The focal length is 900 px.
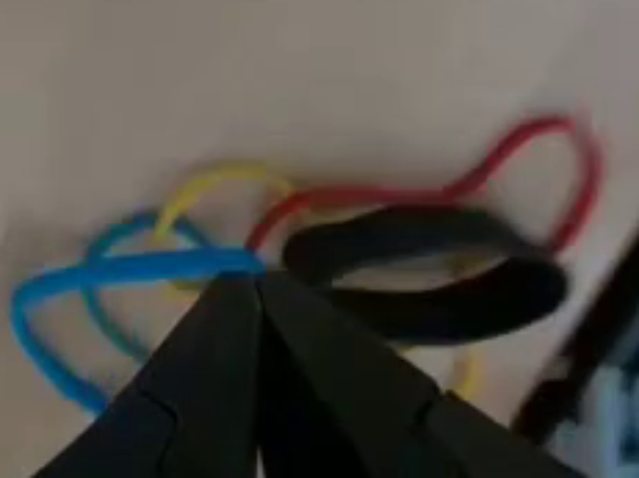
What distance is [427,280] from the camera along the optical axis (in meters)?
0.202

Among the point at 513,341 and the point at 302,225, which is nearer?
the point at 302,225

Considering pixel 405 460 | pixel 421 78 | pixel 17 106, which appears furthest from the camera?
pixel 421 78

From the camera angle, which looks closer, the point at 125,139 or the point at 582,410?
the point at 125,139

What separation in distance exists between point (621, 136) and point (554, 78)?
0.024 m

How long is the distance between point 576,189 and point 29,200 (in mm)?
118

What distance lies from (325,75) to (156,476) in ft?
0.407

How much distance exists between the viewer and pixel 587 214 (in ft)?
0.701

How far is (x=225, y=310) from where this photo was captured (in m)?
0.093

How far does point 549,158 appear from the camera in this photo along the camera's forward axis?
0.202 metres

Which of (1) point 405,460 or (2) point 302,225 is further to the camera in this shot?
(2) point 302,225

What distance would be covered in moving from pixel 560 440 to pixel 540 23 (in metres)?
0.109

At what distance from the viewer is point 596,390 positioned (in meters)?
0.237

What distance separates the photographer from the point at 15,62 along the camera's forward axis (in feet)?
0.499

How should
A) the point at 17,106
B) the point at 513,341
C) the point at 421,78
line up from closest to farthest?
1. the point at 17,106
2. the point at 421,78
3. the point at 513,341

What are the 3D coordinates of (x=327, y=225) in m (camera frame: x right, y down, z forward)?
(0.001, -0.003, 0.189)

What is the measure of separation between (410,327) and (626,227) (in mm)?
63

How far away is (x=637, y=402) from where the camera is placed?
24.3 centimetres

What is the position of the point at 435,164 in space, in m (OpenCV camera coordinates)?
(0.023, -0.016, 0.194)

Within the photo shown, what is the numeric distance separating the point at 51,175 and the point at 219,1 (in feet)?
0.151

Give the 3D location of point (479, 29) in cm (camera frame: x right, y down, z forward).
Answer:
(3.0, -4.1, 18.1)

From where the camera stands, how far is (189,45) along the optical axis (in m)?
0.162

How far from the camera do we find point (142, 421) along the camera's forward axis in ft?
0.223
